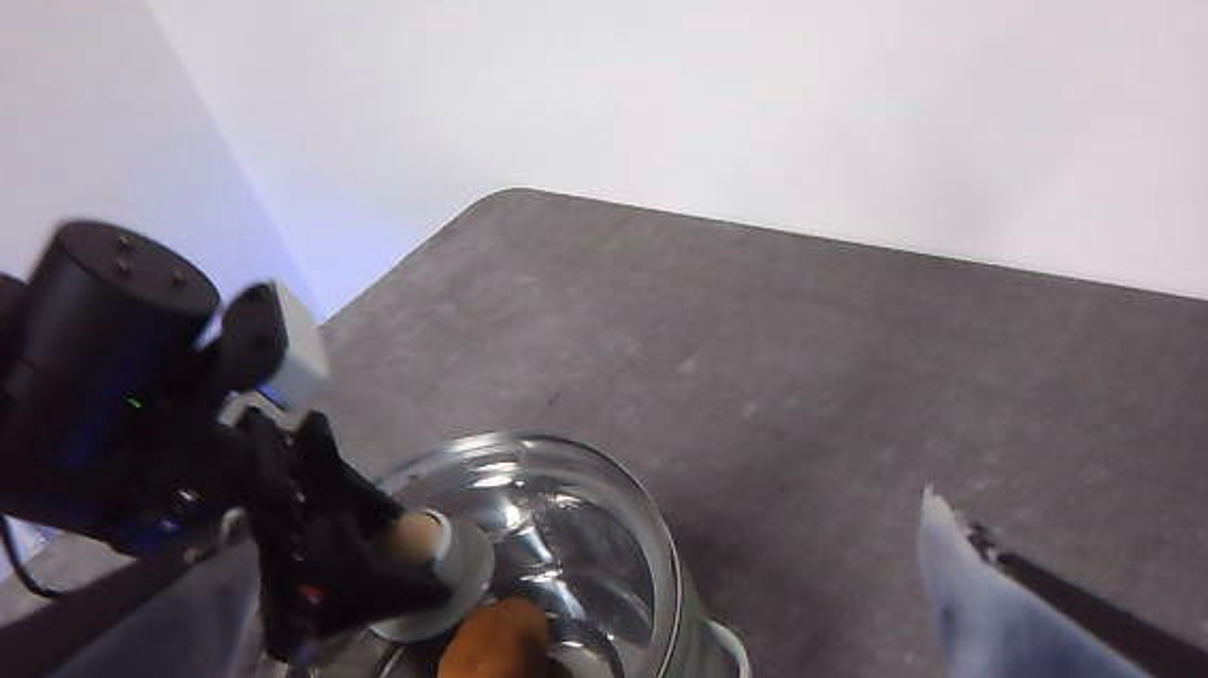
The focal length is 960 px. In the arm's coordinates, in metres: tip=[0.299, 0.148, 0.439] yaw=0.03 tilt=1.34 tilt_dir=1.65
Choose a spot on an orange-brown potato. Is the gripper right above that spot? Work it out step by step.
Orange-brown potato: at (491, 674)
Going straight down, the gripper lands: below the image
Error right in the image ≈ -0.120 m
Error up in the image ≈ 0.222 m
Image right, in the arm's axes = (cos(yaw), sin(yaw)) = (cos(0.03), sin(0.03)) = (1.000, 0.030)
Image up, in the arm's axes = (-sin(yaw), cos(yaw)) = (-0.030, 1.000)
Move = error right × image right + error up × image up = -0.120 × (1.000, 0.030) + 0.222 × (-0.030, 1.000) = (-0.127, 0.218) m
Target = tip + move = (0.299, 0.148) + (-0.127, 0.218) = (0.172, 0.366) m
Distance to move = √((-0.127)² + 0.218²) = 0.252 m
Lined up (within 0.02 m)? 0.252 ≥ 0.02, so no
